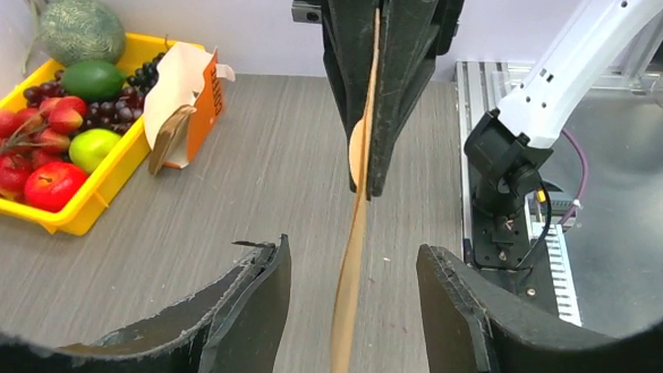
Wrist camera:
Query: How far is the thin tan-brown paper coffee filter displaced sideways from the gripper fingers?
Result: Estimate: 0.3 cm to the right.
